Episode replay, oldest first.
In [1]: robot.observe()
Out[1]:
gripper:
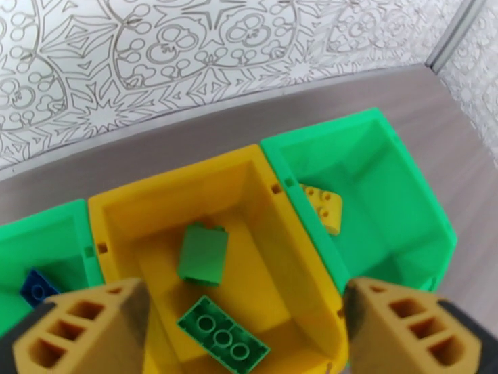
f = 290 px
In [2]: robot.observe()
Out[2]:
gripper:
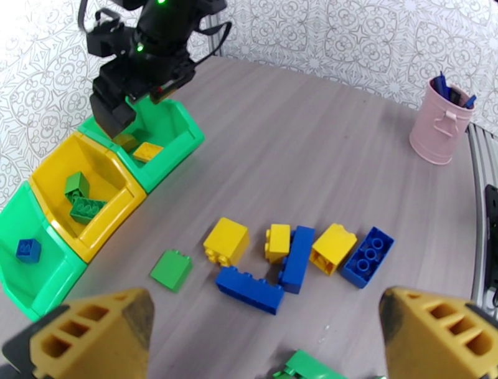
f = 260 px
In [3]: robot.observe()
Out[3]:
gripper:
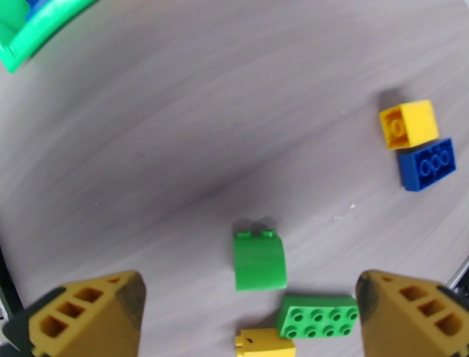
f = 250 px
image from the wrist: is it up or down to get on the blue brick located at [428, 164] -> Up.
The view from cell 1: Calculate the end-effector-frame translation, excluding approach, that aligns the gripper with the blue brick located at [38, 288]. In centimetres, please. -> Left 16.4 centimeters, then down 8.2 centimeters.
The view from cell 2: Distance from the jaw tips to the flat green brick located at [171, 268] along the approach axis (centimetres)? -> 12.5 centimeters.
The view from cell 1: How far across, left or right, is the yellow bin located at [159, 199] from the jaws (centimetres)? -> Left 5.4 centimeters.
